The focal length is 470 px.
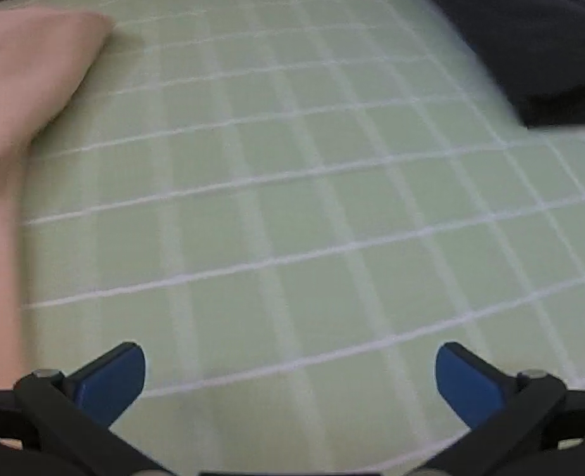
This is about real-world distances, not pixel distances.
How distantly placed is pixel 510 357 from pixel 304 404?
0.09 metres

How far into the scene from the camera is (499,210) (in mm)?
229

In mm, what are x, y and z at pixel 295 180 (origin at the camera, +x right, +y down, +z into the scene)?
(1, -29, 232)

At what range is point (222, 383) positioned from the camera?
0.562ft

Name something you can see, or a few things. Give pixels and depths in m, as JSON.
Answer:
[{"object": "folded black garment", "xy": [549, 12], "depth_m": 0.261}, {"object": "bare mat", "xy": [316, 184], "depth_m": 0.232}]

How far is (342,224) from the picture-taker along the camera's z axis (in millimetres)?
218

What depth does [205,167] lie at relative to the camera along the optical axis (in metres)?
0.23

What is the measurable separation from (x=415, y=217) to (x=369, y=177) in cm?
3.2

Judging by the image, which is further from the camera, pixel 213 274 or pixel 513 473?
pixel 213 274

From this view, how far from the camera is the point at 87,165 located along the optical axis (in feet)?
0.76

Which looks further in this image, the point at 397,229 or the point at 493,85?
the point at 493,85

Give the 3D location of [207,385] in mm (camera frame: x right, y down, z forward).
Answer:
(-32, 56, 170)

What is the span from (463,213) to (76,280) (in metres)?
0.19

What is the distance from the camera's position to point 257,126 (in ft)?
0.83

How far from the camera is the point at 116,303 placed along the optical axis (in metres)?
0.19

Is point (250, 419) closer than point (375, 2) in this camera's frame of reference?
Yes

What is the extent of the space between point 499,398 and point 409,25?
0.33m

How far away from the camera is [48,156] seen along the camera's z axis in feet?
0.77
